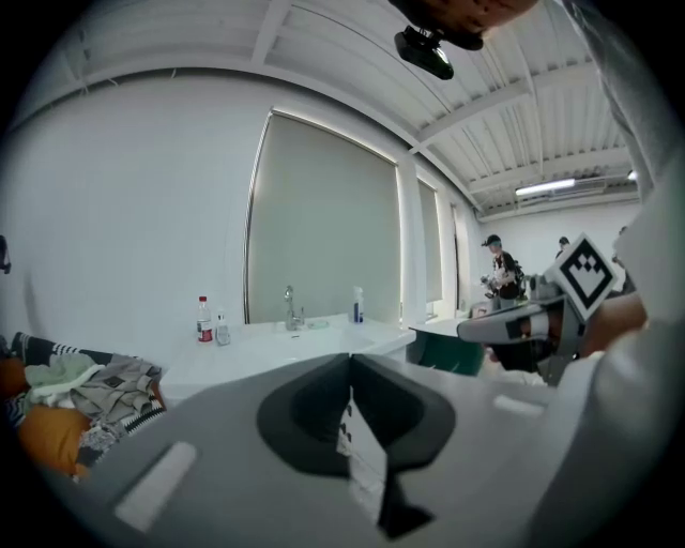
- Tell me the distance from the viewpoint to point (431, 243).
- 217.3 cm.
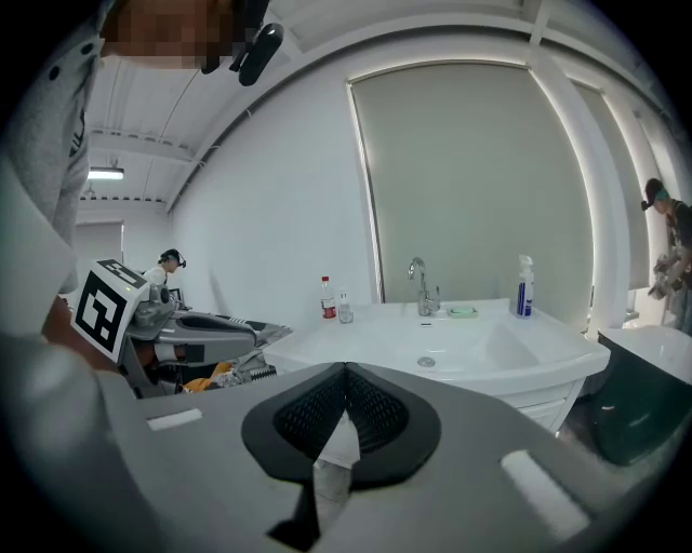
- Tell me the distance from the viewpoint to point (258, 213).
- 111.7 cm.
